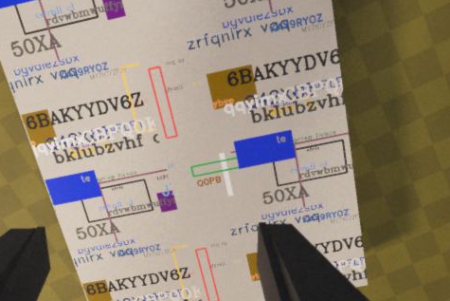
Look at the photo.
From the end effector fingertips to the book it is 88 mm.
